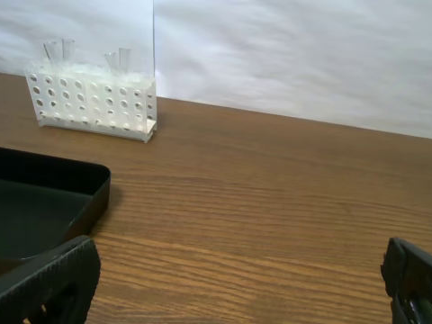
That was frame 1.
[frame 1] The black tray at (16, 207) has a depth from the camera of 33.8 cm.
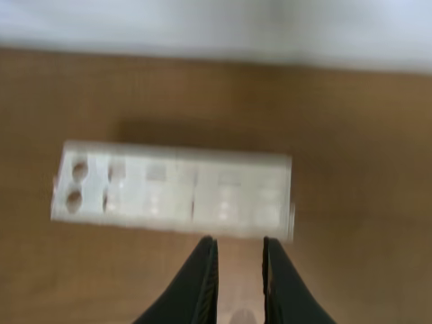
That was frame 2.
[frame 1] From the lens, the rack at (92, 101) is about 46.2 cm away.
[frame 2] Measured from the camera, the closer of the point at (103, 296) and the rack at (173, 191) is the rack at (173, 191).
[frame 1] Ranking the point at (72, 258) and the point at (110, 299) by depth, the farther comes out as the point at (110, 299).
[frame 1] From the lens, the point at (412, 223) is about 36.7 cm away.
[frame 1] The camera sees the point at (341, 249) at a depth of 32.3 cm.
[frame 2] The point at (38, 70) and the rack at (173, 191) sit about 26.1 cm from each other.
